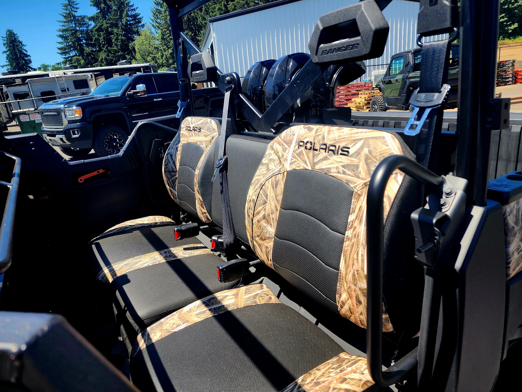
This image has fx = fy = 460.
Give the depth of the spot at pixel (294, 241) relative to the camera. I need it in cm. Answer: It's about 134.8 centimetres away.
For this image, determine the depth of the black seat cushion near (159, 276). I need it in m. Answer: Somewhere near 1.662 metres.
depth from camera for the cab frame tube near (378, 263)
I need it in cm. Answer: It's 87.5 centimetres away.
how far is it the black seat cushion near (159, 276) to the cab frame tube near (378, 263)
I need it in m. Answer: They're about 0.999 metres apart.
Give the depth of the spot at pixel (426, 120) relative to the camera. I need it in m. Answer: Depth: 1.064 metres.
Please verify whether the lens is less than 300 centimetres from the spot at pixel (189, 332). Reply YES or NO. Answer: YES.
